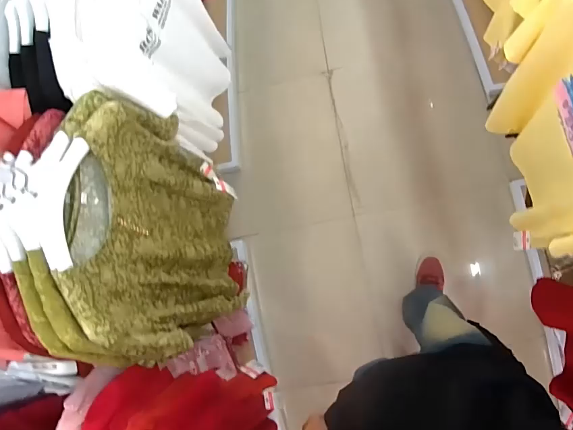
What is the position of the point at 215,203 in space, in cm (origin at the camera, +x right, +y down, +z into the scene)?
(-18.5, -2.8, 107.5)

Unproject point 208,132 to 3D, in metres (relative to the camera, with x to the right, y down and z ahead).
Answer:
(-0.213, -0.212, 1.096)

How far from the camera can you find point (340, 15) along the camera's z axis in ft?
5.64

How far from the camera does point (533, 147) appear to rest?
2.632ft

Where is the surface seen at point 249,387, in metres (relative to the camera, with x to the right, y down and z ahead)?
(-0.107, 0.414, 0.958)

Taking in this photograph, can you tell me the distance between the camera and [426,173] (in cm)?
150.0

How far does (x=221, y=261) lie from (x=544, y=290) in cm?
80.2

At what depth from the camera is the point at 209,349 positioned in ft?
4.81

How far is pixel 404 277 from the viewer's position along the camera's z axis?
1.46 m

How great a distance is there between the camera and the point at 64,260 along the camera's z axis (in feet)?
1.81

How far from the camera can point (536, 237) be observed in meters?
0.83

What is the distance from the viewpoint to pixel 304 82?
5.588ft

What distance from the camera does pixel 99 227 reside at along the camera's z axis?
0.67 m
